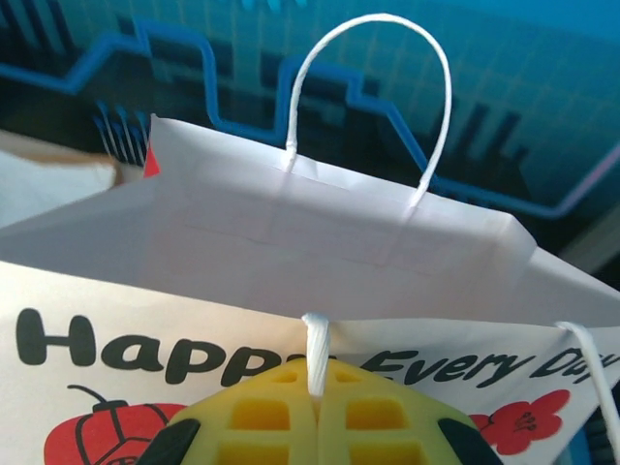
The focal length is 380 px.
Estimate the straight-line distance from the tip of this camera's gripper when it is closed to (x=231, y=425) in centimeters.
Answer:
3.3

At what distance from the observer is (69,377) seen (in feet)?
0.304

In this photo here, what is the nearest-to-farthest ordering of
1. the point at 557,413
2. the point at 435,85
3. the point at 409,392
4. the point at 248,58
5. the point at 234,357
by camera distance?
1. the point at 409,392
2. the point at 234,357
3. the point at 557,413
4. the point at 435,85
5. the point at 248,58

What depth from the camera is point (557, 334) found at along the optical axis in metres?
0.117

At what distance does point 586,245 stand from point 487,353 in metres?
0.648

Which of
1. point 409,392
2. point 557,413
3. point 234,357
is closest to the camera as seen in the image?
point 409,392

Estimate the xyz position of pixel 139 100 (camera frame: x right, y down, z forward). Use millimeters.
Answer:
(-290, -231, 637)

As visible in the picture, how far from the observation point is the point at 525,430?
0.149 m

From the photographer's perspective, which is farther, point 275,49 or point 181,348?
point 275,49

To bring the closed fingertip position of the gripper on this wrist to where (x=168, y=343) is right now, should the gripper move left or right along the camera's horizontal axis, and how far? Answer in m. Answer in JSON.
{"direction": "left", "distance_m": 0.036}

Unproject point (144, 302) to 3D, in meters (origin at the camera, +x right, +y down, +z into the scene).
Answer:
(-0.037, 0.015, 0.085)

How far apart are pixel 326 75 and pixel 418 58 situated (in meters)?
0.125

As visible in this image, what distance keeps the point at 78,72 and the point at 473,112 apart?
62.9 cm

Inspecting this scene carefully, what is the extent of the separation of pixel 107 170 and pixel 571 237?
0.826 metres

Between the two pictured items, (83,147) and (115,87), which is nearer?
(115,87)

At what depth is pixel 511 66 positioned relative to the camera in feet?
1.533

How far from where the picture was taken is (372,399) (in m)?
0.070

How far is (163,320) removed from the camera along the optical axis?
0.087 meters

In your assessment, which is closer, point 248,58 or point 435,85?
point 435,85

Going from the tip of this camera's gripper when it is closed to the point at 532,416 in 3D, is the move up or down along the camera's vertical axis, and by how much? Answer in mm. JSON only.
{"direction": "down", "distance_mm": 34}

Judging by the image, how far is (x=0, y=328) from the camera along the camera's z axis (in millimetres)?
86

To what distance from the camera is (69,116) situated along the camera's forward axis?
703 millimetres

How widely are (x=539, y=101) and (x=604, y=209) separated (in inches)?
8.90

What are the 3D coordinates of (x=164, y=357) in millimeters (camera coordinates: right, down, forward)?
(-36, 30, 92)

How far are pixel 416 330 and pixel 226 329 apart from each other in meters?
0.049

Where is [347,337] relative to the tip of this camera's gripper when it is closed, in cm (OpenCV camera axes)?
(0.7, -1.0, 0.1)

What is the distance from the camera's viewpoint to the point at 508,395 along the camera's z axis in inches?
5.19
